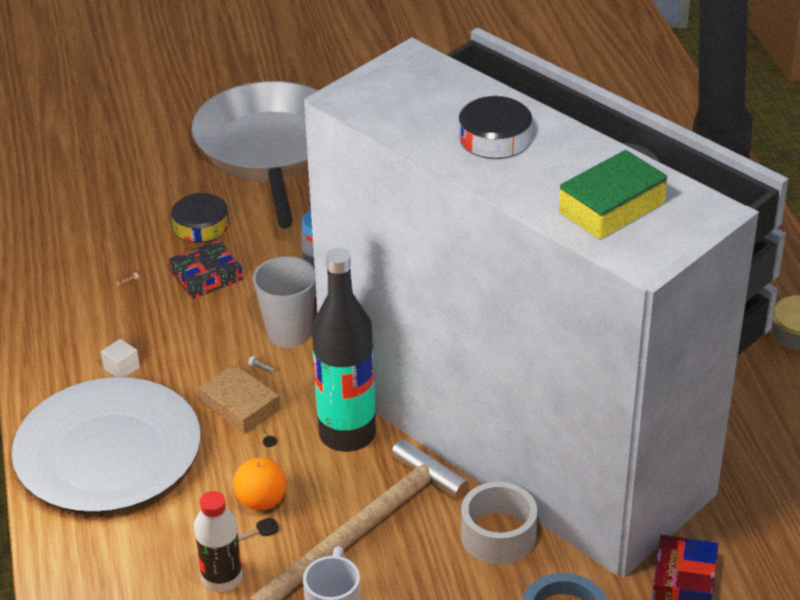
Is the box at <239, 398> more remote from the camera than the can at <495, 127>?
yes
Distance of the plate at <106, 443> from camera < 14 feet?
yes
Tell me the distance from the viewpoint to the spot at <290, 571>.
approximately 6.9 feet
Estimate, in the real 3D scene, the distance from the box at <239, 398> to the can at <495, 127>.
approximately 1.9 feet
